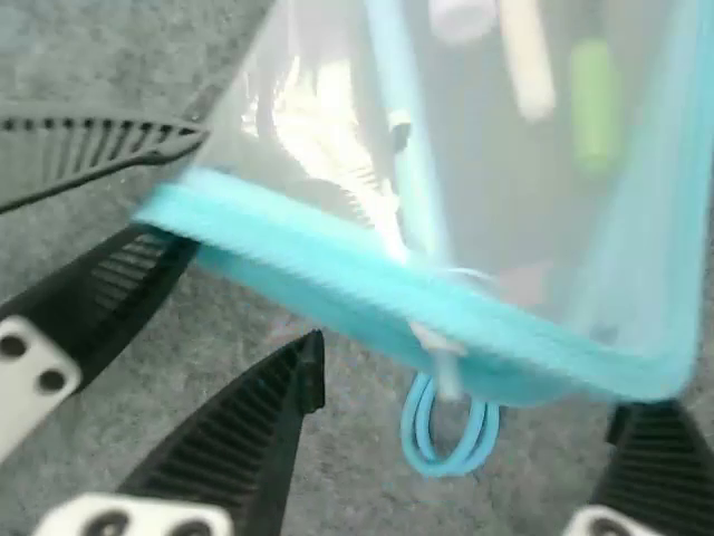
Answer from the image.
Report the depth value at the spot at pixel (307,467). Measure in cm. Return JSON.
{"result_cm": 23.0}
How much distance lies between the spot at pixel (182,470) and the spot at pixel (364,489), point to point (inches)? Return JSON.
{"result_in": 6.9}
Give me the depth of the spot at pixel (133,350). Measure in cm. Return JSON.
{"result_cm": 21.7}
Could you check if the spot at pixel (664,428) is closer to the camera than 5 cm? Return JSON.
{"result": false}
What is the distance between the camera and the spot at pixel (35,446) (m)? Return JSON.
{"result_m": 0.221}
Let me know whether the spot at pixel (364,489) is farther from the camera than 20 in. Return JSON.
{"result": false}
